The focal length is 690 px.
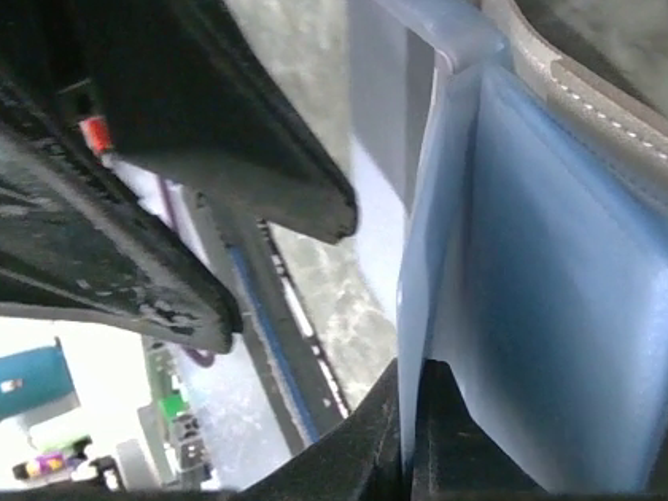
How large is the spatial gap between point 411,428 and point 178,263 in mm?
52

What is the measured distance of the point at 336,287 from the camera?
0.30 metres

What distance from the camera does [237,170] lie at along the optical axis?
165 mm

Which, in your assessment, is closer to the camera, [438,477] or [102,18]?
[438,477]

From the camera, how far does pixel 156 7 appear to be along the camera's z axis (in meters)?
0.15

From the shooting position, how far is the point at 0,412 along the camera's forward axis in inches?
106.99

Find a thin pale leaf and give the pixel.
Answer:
(427, 225)

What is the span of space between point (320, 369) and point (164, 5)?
22.1 centimetres

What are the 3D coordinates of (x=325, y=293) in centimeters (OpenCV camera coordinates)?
(-0.3, 1.9, 31.2)

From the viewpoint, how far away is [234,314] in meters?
0.13

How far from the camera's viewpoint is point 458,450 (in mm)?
89

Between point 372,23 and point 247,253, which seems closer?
point 372,23

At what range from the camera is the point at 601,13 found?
0.13 metres

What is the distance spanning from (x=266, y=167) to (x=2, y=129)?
0.05 meters

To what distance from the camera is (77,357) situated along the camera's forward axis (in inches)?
109.68

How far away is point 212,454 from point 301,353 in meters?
0.45

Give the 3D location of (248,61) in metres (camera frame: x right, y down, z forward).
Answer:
(-0.017, -0.040, 0.154)

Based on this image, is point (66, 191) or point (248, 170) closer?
point (66, 191)
